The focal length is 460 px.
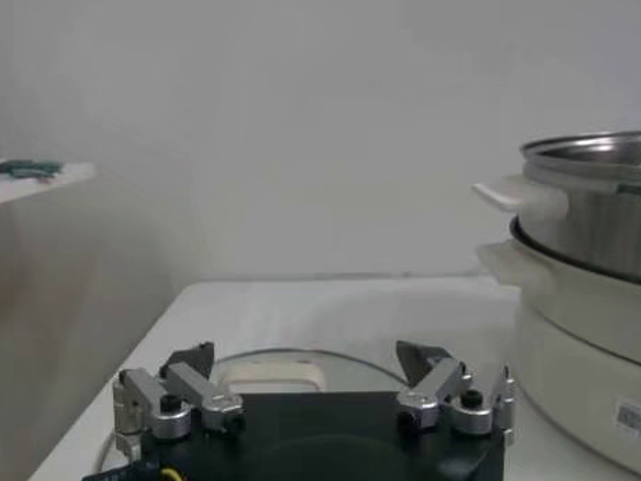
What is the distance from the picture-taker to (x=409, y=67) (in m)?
0.64

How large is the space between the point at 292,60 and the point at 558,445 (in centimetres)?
54.3

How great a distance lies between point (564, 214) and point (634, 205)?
4.8 cm

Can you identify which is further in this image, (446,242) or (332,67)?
(446,242)

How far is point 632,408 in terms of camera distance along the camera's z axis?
1.024 ft

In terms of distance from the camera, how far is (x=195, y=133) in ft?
2.19

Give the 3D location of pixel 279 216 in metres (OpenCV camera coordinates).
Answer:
(-0.065, -0.037, 0.702)

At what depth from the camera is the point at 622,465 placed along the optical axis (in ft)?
1.08

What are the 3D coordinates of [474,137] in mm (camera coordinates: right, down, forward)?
(216, -146, 662)

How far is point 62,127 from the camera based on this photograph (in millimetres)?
671

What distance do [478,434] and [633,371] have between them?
21.1cm

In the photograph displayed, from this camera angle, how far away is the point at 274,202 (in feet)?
2.28

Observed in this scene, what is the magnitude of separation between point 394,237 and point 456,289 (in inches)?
4.65

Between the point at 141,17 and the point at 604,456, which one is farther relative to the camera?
the point at 141,17

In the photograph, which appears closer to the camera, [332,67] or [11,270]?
[332,67]

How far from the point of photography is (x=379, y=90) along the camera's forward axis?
0.65m

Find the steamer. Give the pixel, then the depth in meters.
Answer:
[625,220], 0.295 meters

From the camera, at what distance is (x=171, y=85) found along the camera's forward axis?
650mm
